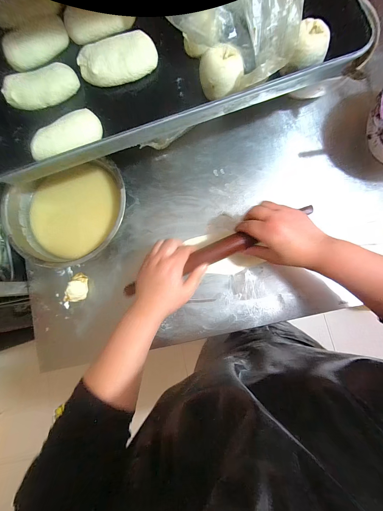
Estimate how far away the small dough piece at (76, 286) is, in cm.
43.1
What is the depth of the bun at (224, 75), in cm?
32.5
